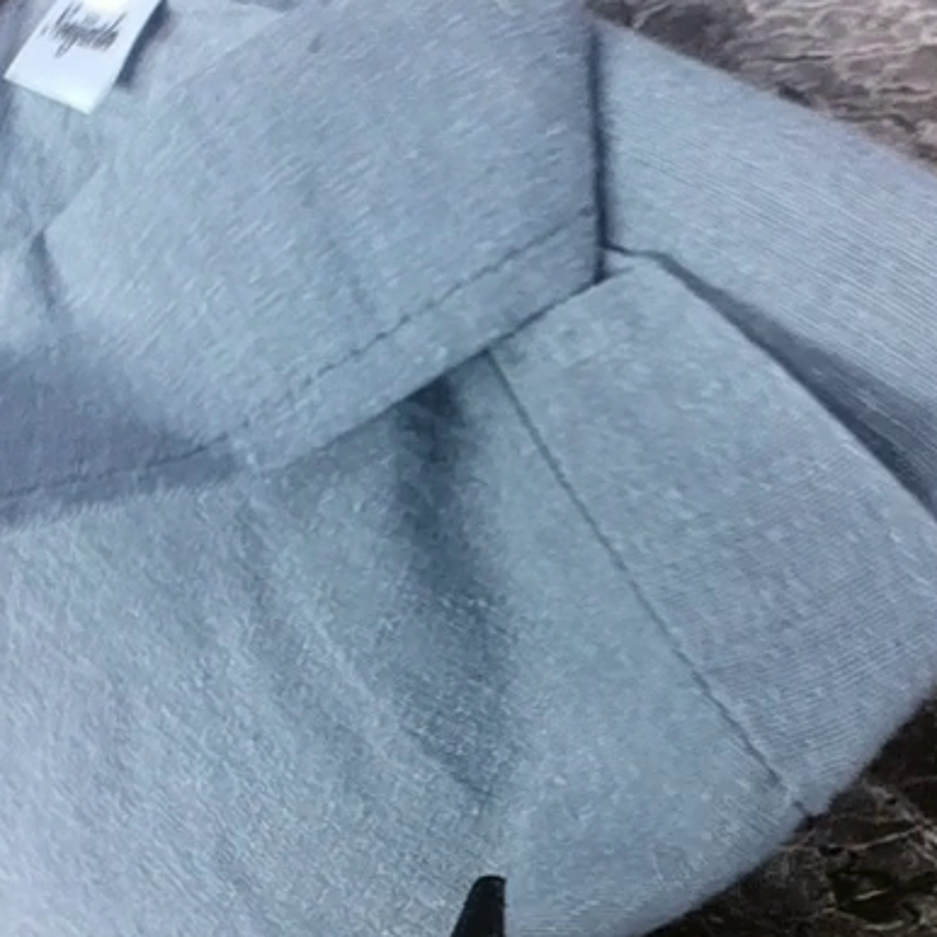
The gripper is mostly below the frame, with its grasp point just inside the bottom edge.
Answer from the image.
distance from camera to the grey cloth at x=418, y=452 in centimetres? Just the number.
10.0

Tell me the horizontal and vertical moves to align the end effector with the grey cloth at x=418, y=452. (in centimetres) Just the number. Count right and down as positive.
-1.3, -4.7

